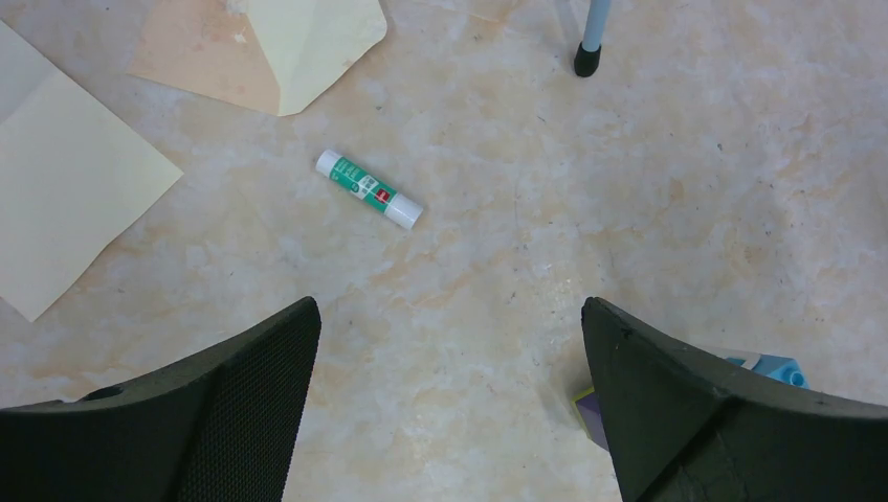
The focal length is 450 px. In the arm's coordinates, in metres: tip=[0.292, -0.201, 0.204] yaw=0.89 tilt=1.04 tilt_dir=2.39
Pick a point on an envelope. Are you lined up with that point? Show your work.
Envelope: at (195, 51)
Where the gripper would land, going straight down: (419, 318)
Offset right in the picture ≈ -0.171 m
Offset up in the picture ≈ 0.197 m
Picture right, in the arm's axes = (cos(yaw), sin(yaw)) = (cos(0.89), sin(0.89)) = (0.629, 0.777)
Picture up, in the arm's axes = (-sin(yaw), cos(yaw)) = (-0.777, 0.629)
Move = offset right × picture right + offset up × picture up = -0.171 × (0.629, 0.777) + 0.197 × (-0.777, 0.629) = (-0.261, -0.009) m
Target = tip + move = (0.292, -0.201) + (-0.261, -0.009) = (0.031, -0.210) m
Distance to move = √((-0.261)² + (-0.009)²) = 0.261 m
Lined up (within 0.02 m)? 0.261 ≥ 0.02, so no
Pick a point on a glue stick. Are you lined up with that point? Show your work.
Glue stick: at (369, 188)
Where the gripper would land, going straight down: (419, 318)
Offset right in the picture ≈ -0.038 m
Offset up in the picture ≈ 0.091 m
Picture right, in the arm's axes = (cos(yaw), sin(yaw)) = (cos(0.89), sin(0.89)) = (0.629, 0.777)
Picture up, in the arm's axes = (-sin(yaw), cos(yaw)) = (-0.777, 0.629)
Move = offset right × picture right + offset up × picture up = -0.038 × (0.629, 0.777) + 0.091 × (-0.777, 0.629) = (-0.095, 0.028) m
Target = tip + move = (0.292, -0.201) + (-0.095, 0.028) = (0.197, -0.173) m
Distance to move = √((-0.095)² + 0.028²) = 0.099 m
Lined up (within 0.02 m)? 0.099 ≥ 0.02, so no
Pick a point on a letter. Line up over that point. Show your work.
Letter: at (62, 199)
Where the gripper would land, going straight down: (419, 318)
Offset right in the picture ≈ -0.251 m
Offset up in the picture ≈ 0.081 m
Picture right, in the arm's axes = (cos(yaw), sin(yaw)) = (cos(0.89), sin(0.89)) = (0.629, 0.777)
Picture up, in the arm's axes = (-sin(yaw), cos(yaw)) = (-0.777, 0.629)
Move = offset right × picture right + offset up × picture up = -0.251 × (0.629, 0.777) + 0.081 × (-0.777, 0.629) = (-0.221, -0.144) m
Target = tip + move = (0.292, -0.201) + (-0.221, -0.144) = (0.071, -0.345) m
Distance to move = √((-0.221)² + (-0.144)²) = 0.264 m
Lined up already (within 0.02 m)? 0.264 ≥ 0.02, so no
